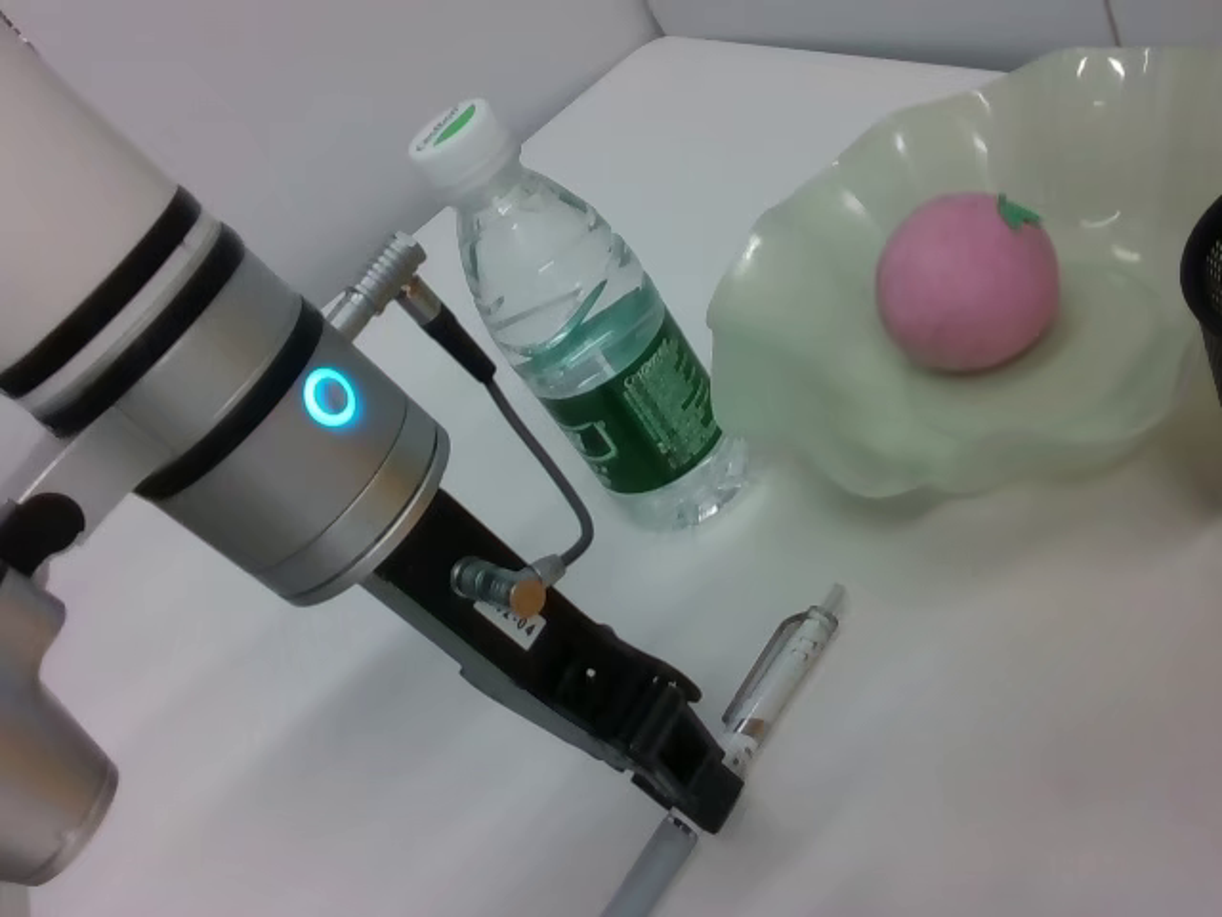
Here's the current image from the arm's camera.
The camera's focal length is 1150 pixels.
To shove the pale green wavy fruit plate at (x=841, y=365) toward the middle of the image, which side of it do you press on, right or left?
=> right
To move the pink peach toward the frame edge it is already nearest, should the wrist yaw left or right?
=> left
If you pull the pink peach toward the centre of the photo, on which side of it are you, right or left?
=> left
